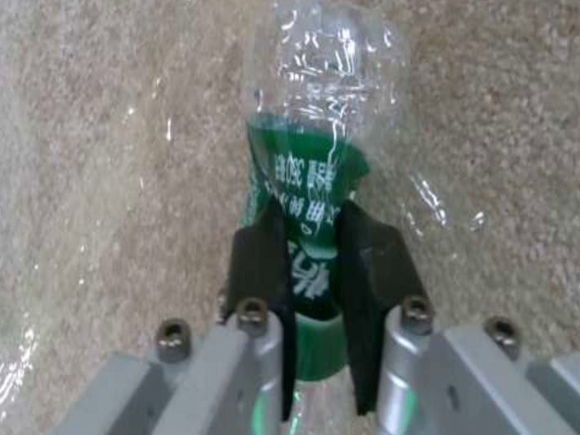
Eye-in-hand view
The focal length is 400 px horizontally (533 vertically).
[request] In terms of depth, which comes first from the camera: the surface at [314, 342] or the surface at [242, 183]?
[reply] The surface at [314, 342]
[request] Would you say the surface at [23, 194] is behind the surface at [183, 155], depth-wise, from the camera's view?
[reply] Yes
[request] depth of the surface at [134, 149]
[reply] 230 mm
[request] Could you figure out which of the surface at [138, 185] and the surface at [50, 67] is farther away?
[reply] The surface at [50, 67]
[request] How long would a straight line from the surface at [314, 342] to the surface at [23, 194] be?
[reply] 259 mm
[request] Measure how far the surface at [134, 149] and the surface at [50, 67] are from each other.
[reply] 94 mm
